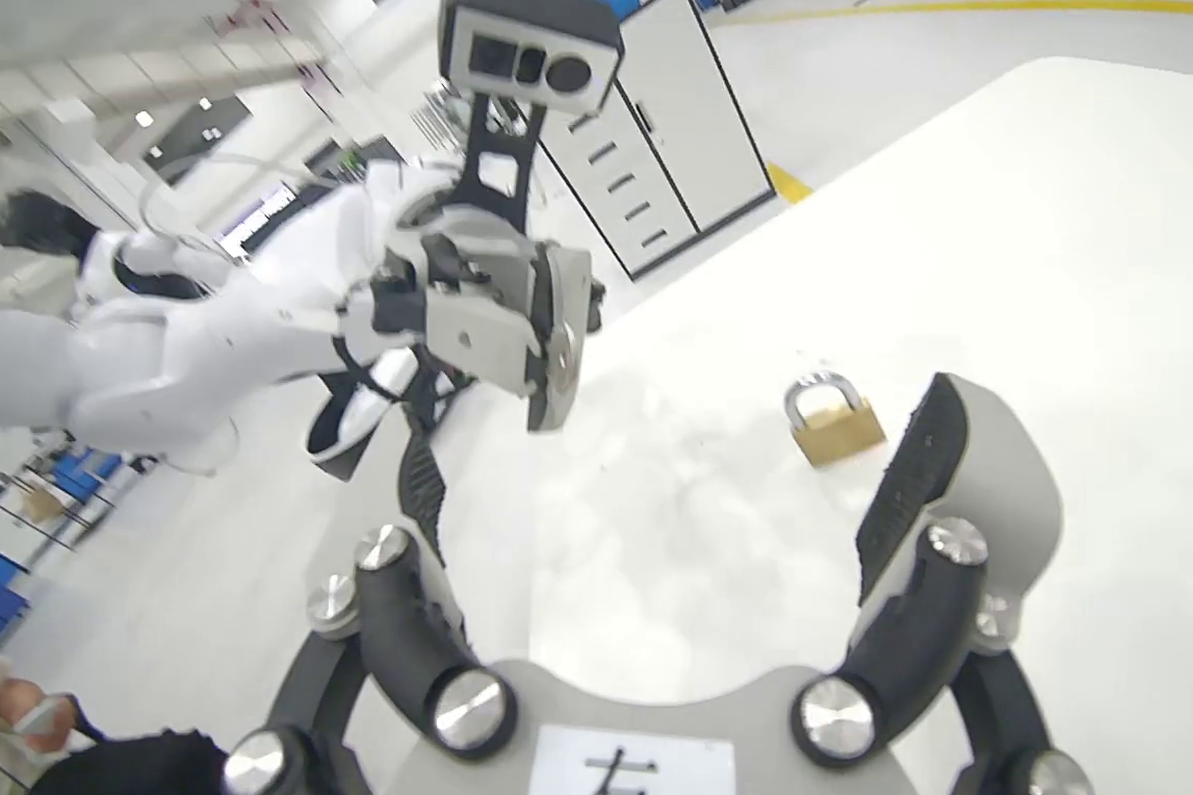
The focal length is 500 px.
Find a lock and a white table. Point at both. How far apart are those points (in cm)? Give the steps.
Lock: at (833, 428), depth ~ 26.9 cm
White table: at (1054, 267), depth ~ 28.3 cm
Difference across the image ~ 16.6 cm
Depth difference = 28.3 - 26.9 = 1.4 cm
Total distance = sqrt(difference across the image**2 + depth difference**2) = sqrt(16.6**2 + 1.4**2) = 16.7 cm
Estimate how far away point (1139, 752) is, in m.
0.138
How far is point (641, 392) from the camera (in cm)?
43.6
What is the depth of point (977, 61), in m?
2.095
